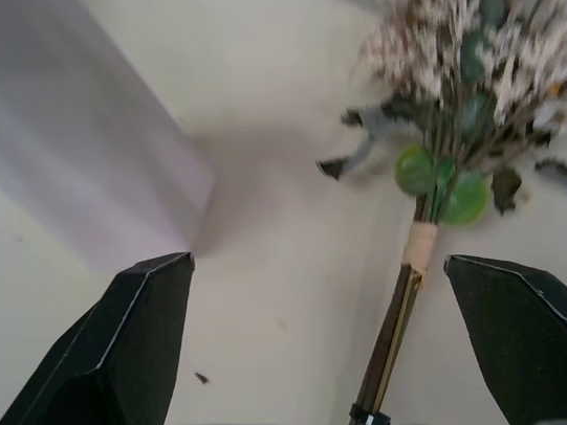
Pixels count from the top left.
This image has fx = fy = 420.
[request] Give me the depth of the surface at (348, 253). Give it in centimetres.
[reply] roughly 21.5 cm
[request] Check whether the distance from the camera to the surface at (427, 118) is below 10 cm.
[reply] no
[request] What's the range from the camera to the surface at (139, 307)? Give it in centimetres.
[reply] roughly 7.0 cm
